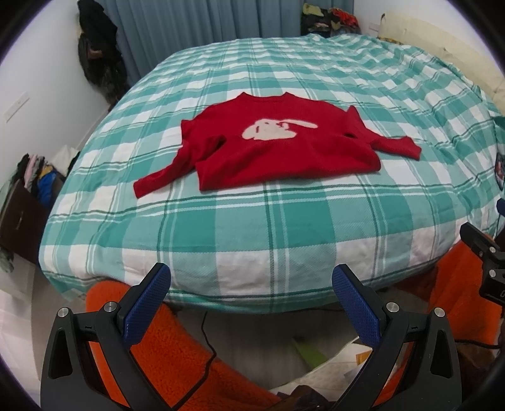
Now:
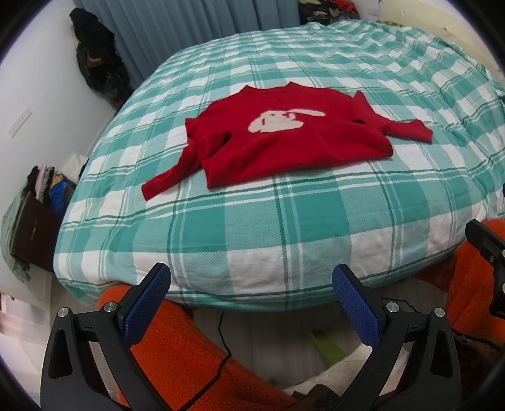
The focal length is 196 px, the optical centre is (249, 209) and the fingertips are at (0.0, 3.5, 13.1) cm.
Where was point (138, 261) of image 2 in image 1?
[127, 258]
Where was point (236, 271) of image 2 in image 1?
[224, 273]
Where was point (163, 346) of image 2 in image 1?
[151, 343]
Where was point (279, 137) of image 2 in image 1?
[272, 145]
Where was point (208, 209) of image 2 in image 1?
[200, 211]
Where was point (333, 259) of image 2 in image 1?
[319, 265]
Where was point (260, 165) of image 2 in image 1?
[252, 171]
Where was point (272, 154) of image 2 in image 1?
[265, 161]
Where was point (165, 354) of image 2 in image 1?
[153, 352]
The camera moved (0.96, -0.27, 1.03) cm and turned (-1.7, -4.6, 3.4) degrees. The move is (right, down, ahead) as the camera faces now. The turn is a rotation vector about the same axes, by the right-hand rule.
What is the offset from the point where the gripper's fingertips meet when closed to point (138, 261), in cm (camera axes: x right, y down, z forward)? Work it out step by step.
Same point in image 1: (127, 258)
Lens distortion: too large to triangulate
Depth ≈ 29.0 cm
Right of the camera ≈ -19.2 cm
Down from the camera ≈ 9.1 cm
From the fingertips = (right, down, depth) - fingertips = (-19.2, 9.1, 29.0) - (0.0, 3.5, 13.1) = (-19.2, 5.6, 15.9) cm
Is that point where the fingertips would close? no
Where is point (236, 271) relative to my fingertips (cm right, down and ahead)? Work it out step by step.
Same point in image 1: (224, 273)
Lens distortion: small
With the camera's turn undone = (224, 273) rotated by (1.7, 4.6, -3.4) degrees = (244, 267)
Shift in x = 244 - 236 = 8 px, too small to triangulate
Depth ≈ 27.2 cm
Right of the camera ≈ -1.9 cm
Down from the camera ≈ 9.0 cm
From the fingertips = (right, down, depth) - fingertips = (-1.9, 9.0, 27.2) - (0.0, 3.5, 13.1) = (-1.9, 5.5, 14.1) cm
Is that point where the fingertips would close? no
